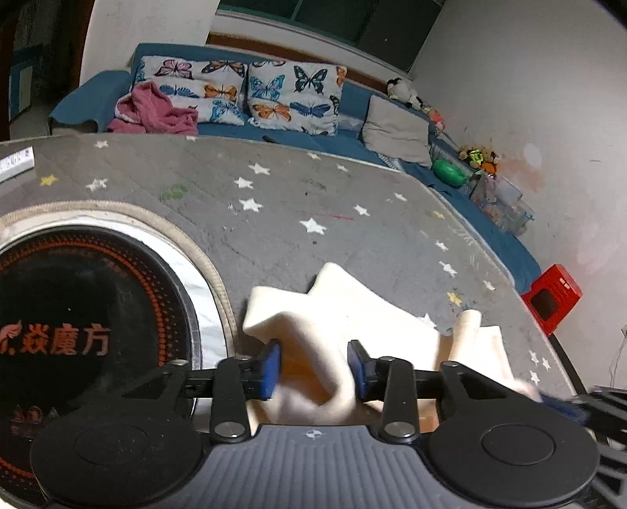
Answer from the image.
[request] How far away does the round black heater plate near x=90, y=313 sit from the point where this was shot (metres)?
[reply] 0.158
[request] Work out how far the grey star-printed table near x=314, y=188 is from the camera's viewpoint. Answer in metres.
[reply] 0.382
